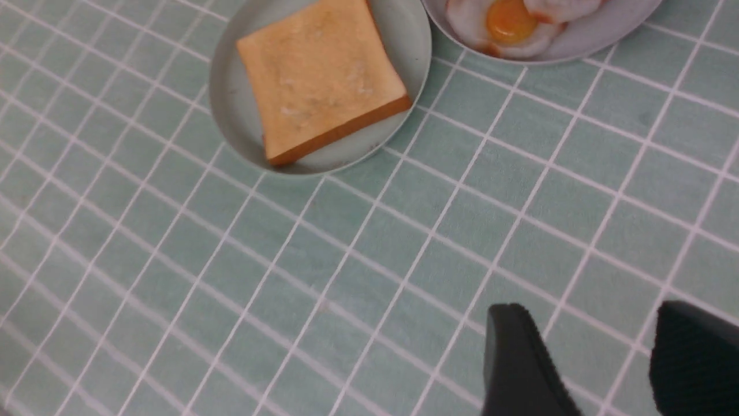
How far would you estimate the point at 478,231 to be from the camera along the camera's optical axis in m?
0.36

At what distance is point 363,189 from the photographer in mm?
396

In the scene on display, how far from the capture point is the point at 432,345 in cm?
35.2

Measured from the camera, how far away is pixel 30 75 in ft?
1.71

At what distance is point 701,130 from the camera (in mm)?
343

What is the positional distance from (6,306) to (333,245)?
0.30 metres

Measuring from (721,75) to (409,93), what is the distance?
0.21m

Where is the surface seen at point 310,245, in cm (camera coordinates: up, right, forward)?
(-2.1, -5.3, 39.5)

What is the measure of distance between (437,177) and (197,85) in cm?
23.5

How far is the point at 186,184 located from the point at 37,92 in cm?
21.0

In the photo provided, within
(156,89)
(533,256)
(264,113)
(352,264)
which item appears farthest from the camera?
(156,89)

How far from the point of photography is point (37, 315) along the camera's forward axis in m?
0.45

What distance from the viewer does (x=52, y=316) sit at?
441 mm

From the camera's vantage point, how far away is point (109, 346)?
1.375 feet

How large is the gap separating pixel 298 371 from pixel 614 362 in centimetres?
20.9

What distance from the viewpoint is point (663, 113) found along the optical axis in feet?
1.16

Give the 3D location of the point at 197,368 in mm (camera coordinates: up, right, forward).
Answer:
(-113, -137, 394)

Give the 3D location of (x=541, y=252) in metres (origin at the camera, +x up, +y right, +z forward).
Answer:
(-0.023, 0.108, 0.350)

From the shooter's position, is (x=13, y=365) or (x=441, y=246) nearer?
(x=441, y=246)

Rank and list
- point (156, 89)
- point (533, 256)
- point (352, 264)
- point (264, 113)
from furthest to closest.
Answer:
1. point (156, 89)
2. point (264, 113)
3. point (352, 264)
4. point (533, 256)

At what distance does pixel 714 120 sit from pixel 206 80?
0.39 meters

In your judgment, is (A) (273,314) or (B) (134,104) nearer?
(A) (273,314)
